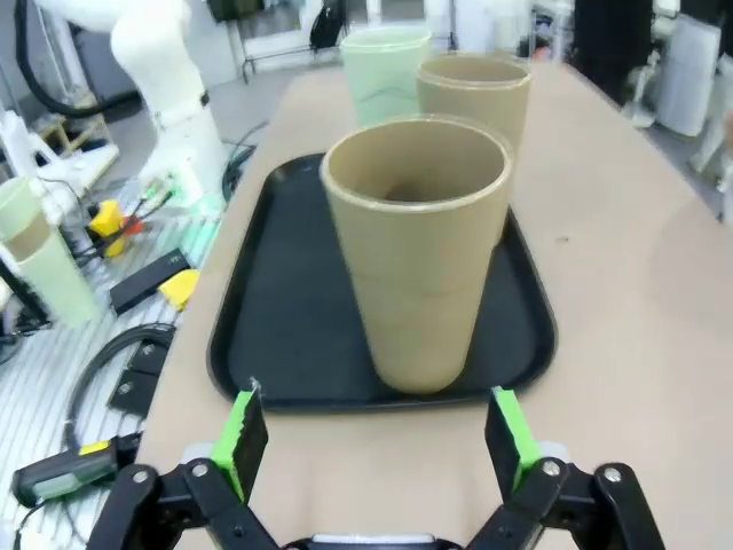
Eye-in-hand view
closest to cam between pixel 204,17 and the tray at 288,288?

The tray at 288,288 sits closer.

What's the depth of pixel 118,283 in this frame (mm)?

Maybe 593 millimetres.

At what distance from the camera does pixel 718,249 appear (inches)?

Approximately 13.3 inches.

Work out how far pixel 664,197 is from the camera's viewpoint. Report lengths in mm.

It's 405 millimetres away.

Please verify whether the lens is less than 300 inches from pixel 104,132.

yes

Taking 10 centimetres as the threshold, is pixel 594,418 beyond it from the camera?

yes

